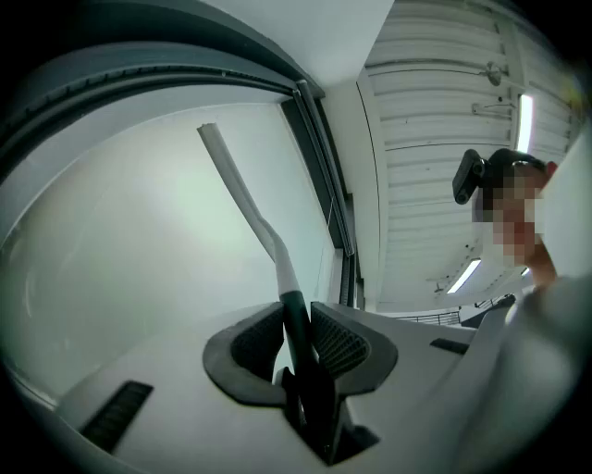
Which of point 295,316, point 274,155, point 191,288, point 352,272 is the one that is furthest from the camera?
point 352,272

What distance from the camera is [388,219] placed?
167.1 centimetres

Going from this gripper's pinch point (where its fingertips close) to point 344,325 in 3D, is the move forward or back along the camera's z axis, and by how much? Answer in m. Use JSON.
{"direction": "back", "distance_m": 0.044}

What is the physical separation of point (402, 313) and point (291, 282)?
5.523 m

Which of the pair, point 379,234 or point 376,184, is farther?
point 379,234

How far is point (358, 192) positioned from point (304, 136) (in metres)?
1.042

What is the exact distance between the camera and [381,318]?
6.3 centimetres

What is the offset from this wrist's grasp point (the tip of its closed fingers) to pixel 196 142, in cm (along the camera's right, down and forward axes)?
(-16.2, -19.7, 5.3)

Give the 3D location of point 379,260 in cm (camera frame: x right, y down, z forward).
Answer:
(130.6, 39.6, 199.0)

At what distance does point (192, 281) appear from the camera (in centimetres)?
15.8

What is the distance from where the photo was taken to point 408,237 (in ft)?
5.759

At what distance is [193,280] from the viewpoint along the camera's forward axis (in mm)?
159

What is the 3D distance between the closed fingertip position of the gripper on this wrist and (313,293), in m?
0.423

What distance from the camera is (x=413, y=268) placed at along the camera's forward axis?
2165 millimetres

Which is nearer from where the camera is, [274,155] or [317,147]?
[274,155]

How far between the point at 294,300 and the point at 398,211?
1.981m

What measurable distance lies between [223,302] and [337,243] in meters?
0.697

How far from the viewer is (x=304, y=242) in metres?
0.473

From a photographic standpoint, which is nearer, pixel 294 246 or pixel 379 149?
pixel 294 246

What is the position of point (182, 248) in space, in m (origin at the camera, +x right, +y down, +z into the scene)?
(-0.148, 0.017, 0.151)

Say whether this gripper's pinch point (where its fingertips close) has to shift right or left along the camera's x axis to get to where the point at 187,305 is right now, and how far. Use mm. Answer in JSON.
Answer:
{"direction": "left", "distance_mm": 152}

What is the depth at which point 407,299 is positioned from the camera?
9.984ft

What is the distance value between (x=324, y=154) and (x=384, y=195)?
1.193 meters

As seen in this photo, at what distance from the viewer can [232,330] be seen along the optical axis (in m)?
0.062

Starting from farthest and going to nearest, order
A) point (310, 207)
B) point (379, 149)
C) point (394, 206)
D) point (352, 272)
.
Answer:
point (394, 206), point (379, 149), point (352, 272), point (310, 207)

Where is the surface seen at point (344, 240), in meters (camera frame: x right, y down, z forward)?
(0.255, 0.025, 0.721)

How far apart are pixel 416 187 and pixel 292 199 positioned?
1685 millimetres
